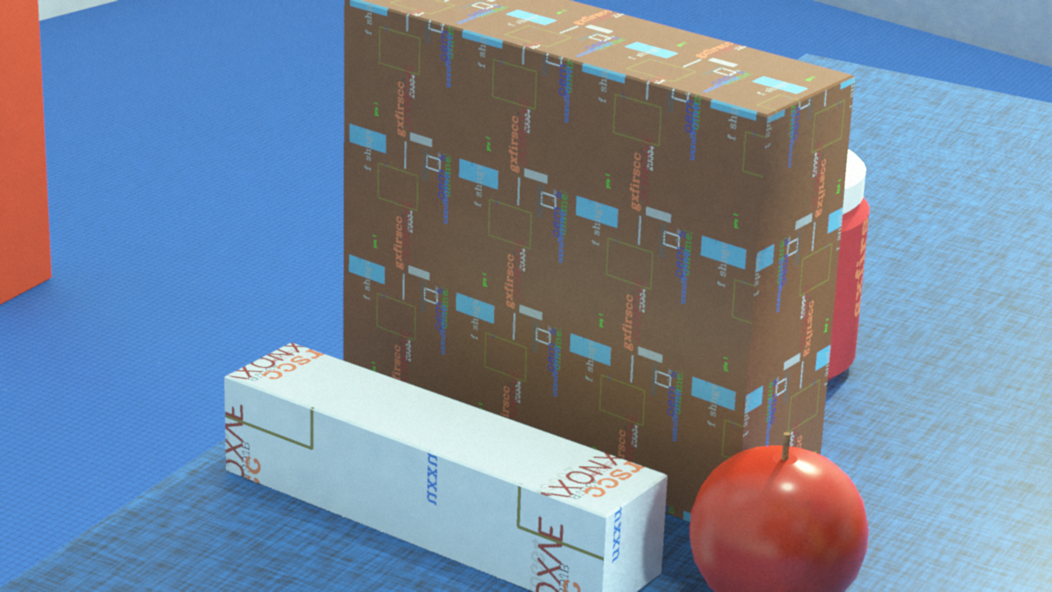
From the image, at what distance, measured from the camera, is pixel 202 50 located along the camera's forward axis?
4.349 metres

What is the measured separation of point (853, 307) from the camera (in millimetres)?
1097

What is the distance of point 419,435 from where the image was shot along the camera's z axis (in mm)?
956

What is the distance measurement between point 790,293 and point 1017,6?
3.592 m

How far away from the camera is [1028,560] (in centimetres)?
97.2

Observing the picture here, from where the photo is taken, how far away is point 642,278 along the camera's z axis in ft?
3.167

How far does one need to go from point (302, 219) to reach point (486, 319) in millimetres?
2666

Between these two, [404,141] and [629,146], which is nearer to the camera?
[629,146]

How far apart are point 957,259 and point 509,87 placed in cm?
34.9

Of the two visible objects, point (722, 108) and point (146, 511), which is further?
point (146, 511)

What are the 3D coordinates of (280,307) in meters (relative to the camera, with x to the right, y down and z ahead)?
(-0.330, 0.016, 3.386)

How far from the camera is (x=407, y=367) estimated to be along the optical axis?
106.1cm

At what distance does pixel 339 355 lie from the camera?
325.7cm

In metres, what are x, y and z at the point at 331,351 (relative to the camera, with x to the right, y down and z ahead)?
(-0.253, 0.072, 3.267)

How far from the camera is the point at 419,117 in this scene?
1012mm

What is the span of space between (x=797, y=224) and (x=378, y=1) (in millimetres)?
198
